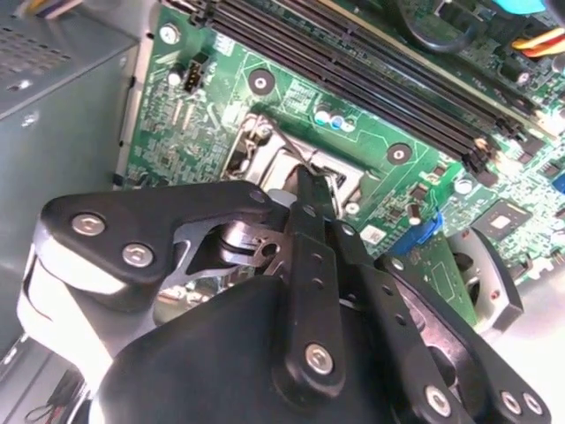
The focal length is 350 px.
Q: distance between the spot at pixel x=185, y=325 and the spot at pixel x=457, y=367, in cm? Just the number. 7.5
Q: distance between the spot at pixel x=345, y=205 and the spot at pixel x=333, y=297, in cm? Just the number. 11.7
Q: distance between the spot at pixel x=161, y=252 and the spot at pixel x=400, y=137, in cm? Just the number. 13.3
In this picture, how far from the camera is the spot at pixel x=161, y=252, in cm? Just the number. 7.4
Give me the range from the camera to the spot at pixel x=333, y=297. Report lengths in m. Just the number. 0.081
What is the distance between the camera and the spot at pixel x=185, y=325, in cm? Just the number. 6.6
